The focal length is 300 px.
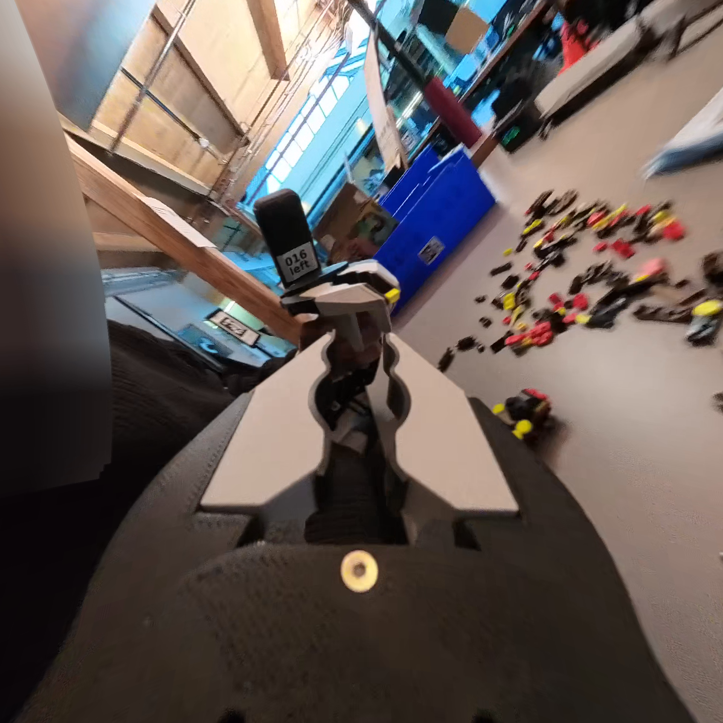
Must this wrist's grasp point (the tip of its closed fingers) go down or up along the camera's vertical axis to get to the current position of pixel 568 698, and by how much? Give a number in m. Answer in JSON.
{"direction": "down", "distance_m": 0.057}

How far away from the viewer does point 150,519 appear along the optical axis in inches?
2.39

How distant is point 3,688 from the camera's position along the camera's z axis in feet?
0.393

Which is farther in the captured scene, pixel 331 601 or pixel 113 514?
pixel 113 514

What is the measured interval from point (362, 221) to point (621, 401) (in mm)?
536

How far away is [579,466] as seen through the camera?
0.517 feet

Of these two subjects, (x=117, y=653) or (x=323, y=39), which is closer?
(x=117, y=653)

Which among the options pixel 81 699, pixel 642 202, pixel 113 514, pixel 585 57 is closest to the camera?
pixel 81 699

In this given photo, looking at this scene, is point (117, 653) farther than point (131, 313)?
No

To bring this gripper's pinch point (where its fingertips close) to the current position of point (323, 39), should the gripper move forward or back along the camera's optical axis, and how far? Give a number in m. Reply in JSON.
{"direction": "forward", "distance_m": 4.680}

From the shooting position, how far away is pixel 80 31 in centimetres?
166.1

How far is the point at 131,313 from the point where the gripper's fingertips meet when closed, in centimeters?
331.3

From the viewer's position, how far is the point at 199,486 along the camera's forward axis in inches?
2.64

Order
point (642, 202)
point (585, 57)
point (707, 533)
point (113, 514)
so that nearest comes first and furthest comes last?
1. point (707, 533)
2. point (113, 514)
3. point (642, 202)
4. point (585, 57)

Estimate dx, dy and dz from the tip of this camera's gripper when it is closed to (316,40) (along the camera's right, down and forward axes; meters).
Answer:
(-0.701, -5.024, 4.614)

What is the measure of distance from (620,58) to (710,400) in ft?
1.747

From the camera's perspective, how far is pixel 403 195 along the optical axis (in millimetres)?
822

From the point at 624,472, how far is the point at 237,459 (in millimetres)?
169

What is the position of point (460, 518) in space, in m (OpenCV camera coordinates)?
(0.020, 0.032, 0.063)

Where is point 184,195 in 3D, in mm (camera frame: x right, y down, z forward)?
(-2730, -2562, 4674)

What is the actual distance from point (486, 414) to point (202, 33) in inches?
206.53

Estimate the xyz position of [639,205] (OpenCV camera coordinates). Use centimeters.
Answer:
(21.8, -12.2, 23.8)

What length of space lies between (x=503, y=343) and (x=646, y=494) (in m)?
0.153

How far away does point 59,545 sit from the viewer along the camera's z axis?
0.506 ft

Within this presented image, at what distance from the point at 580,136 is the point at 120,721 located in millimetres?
598

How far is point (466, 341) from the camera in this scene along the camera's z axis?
1.006 feet

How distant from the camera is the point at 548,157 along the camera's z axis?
0.448 m
